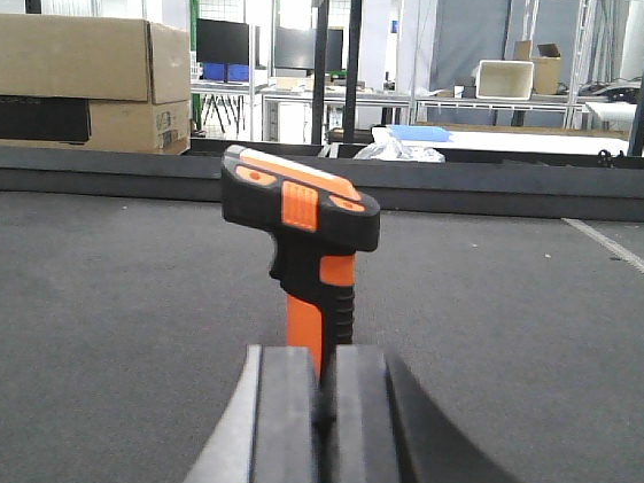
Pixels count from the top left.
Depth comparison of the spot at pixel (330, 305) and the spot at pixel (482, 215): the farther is the spot at pixel (482, 215).
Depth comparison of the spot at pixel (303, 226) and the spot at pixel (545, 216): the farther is the spot at pixel (545, 216).
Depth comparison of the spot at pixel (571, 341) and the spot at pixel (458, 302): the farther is the spot at pixel (458, 302).
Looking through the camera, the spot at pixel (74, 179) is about 39.0 inches away.
